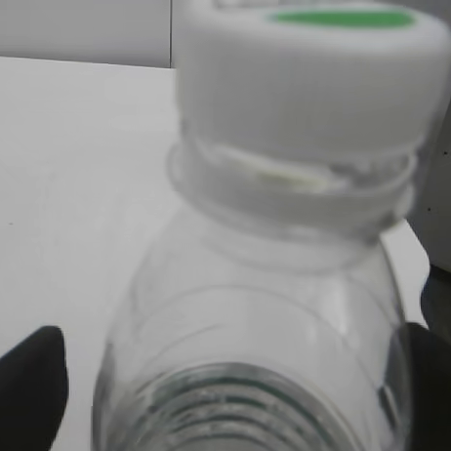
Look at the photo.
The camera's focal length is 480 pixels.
fingers to the bottle how far
A rough figure will do. Spell it out.
Seventeen centimetres.
